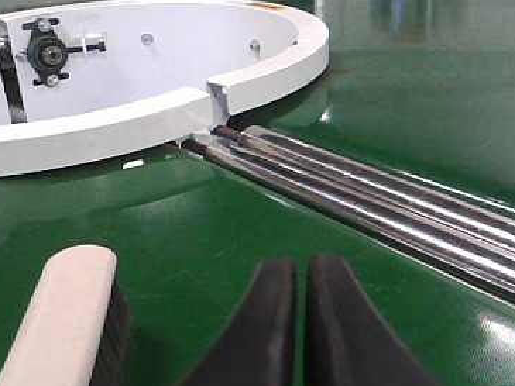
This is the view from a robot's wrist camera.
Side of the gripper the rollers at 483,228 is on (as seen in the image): right
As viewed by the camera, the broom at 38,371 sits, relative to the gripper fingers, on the left.
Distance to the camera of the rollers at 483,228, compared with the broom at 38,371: farther.
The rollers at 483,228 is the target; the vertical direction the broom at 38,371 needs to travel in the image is up.
